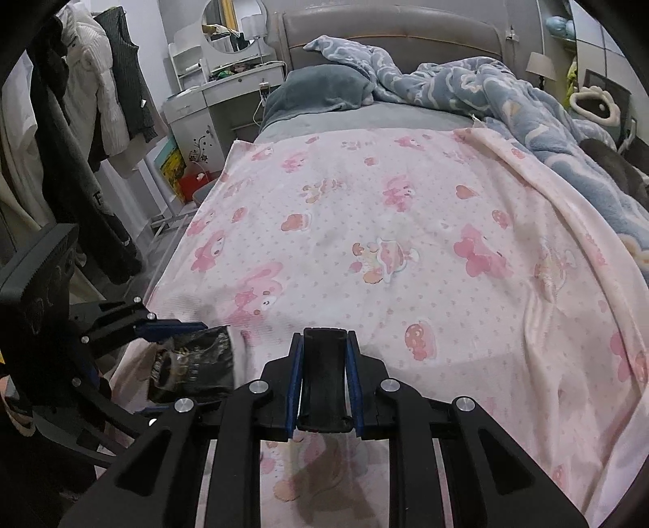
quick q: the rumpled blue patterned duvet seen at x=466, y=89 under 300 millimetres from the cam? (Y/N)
N
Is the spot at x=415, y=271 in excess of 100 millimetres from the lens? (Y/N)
Y
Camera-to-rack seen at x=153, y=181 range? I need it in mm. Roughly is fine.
1015 millimetres from the camera.
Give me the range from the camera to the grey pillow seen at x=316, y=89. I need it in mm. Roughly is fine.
The grey pillow seen at x=316, y=89 sits about 681 millimetres away.
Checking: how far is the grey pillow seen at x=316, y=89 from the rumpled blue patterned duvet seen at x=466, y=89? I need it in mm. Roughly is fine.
Just about 487 millimetres.
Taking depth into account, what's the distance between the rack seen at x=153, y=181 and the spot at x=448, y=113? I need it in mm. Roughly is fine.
Just about 1345 millimetres.
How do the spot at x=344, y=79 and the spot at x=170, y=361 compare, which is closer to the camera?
The spot at x=170, y=361 is closest.
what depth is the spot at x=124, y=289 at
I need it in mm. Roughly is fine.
About 835 millimetres.
